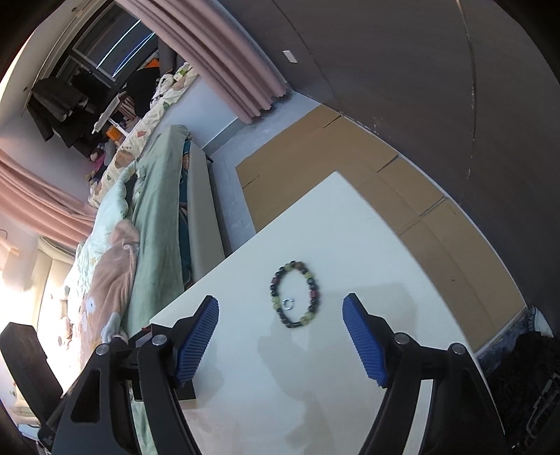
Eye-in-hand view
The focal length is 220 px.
From the camera's viewpoint, the farther of pixel (401, 196) and pixel (256, 56) is pixel (256, 56).
Of pixel (130, 198) and pixel (348, 405), the camera is farther from pixel (130, 198).
The picture puts pixel (313, 96) at a depth of 114.7 centimeters.
In this image, the depth of pixel (331, 184) is roughly 25.8 centimeters.
Pixel (442, 153) lies at roughly 45.4 centimeters from the camera.
From pixel (331, 184) to pixel (130, 198) it is 90.0 centimeters.
